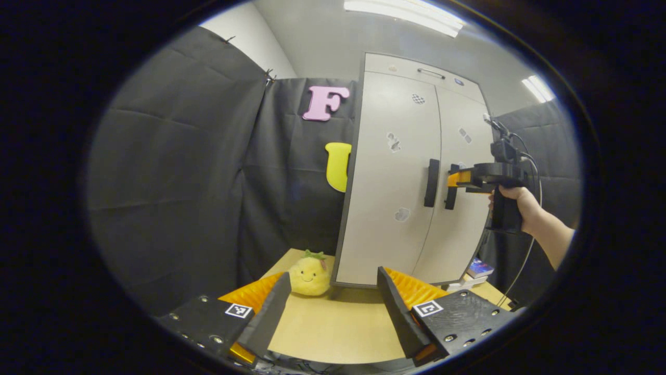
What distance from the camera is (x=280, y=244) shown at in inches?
40.54

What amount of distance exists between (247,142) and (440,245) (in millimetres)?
1188

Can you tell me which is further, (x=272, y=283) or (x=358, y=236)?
(x=358, y=236)

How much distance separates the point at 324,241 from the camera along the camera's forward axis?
3.308 feet

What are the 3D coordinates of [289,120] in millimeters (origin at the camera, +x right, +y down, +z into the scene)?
(-283, -518, 977)

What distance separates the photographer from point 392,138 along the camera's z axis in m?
0.444

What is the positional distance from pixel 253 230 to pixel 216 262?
37.0 cm

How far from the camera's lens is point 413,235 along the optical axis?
46.0 cm

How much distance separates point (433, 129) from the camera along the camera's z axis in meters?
0.425

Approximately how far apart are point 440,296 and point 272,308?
0.400 feet

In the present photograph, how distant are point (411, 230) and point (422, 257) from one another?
13.1 cm

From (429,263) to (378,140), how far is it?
49.6 centimetres

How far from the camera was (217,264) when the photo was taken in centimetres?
69.6

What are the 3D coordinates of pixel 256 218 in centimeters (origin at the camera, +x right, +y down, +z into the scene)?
(-50.5, 21.2, 100.0)

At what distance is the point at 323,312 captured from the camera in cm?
46.2

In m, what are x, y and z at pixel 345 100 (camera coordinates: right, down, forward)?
(0.087, -0.683, 0.962)

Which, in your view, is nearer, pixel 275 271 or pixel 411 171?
pixel 411 171

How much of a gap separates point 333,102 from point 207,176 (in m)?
0.910

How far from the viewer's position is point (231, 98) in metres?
0.690

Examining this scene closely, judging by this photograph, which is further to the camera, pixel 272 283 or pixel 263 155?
pixel 263 155

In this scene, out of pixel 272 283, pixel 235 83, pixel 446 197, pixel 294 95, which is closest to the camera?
pixel 272 283

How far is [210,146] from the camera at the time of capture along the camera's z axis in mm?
649

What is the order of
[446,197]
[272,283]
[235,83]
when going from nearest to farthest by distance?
[272,283] → [446,197] → [235,83]
